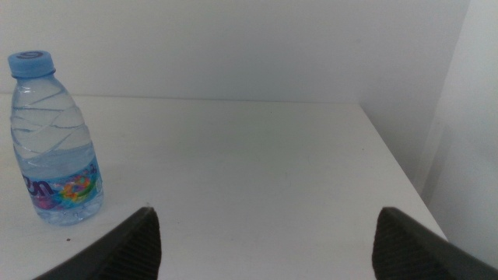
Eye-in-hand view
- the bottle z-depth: 31.1 cm.
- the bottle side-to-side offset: 17.7 cm to the left.
